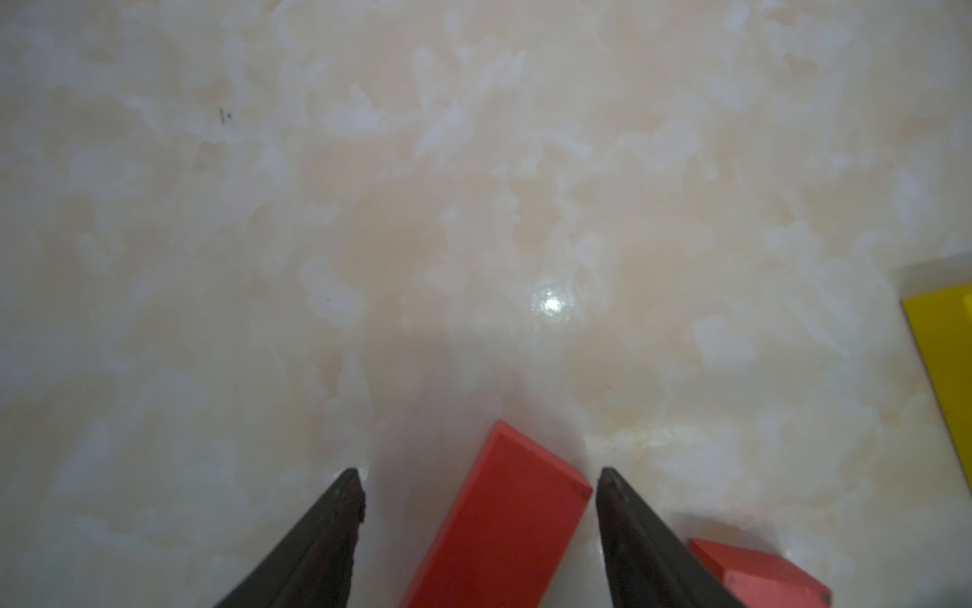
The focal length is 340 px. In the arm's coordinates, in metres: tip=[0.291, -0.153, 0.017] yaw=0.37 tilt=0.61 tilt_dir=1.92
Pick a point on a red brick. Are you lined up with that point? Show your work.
Red brick: at (504, 526)
Where the gripper would land if lowered straight down: (481, 488)
Error right in the image ≈ 0.006 m
Error up in the image ≈ -0.006 m
Image right, in the arm's axes = (cos(yaw), sin(yaw)) = (cos(0.37), sin(0.37)) = (0.932, 0.362)
Image up, in the arm's axes = (-sin(yaw), cos(yaw)) = (-0.362, 0.932)
Move = error right × image right + error up × image up = 0.006 × (0.932, 0.362) + (-0.006) × (-0.362, 0.932) = (0.008, -0.003) m
Goal = tip + move = (0.291, -0.153) + (0.008, -0.003) = (0.299, -0.156) m
Distance to move = √(0.008² + (-0.003)²) = 0.009 m
Lined up (within 0.02 m)? 0.009 < 0.02, so yes
